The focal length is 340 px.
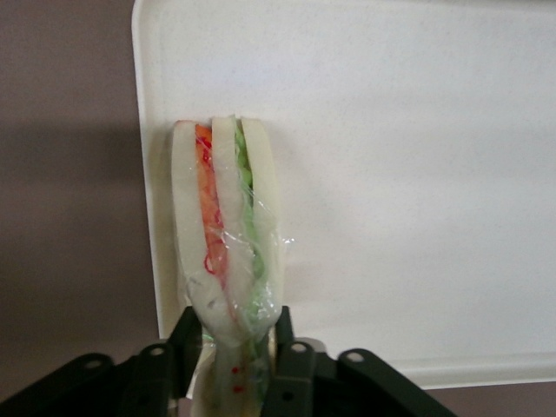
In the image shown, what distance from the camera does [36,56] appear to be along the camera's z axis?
0.170 metres

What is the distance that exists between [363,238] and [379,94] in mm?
90

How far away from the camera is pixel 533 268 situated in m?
0.243

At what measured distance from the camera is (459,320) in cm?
25.1

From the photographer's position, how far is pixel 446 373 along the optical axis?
0.866ft

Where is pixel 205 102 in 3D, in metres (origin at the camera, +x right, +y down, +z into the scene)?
(-0.041, -0.061, 0.185)

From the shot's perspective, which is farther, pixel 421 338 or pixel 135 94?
pixel 421 338

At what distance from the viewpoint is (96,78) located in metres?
0.176

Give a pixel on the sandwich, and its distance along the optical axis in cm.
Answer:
(227, 234), 13.7 cm

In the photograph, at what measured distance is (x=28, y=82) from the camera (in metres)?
0.173

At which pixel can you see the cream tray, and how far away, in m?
(417, 174), 0.211 m

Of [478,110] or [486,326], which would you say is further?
[486,326]

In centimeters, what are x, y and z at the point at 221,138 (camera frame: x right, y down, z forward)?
(-2.7, -3.5, 15.8)

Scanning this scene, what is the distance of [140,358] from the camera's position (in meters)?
0.112

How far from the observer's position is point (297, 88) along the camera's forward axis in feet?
0.617

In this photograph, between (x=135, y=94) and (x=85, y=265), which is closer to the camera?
(x=135, y=94)

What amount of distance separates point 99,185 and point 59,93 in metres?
0.052

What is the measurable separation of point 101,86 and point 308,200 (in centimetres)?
13.1

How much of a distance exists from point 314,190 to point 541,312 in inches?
8.13
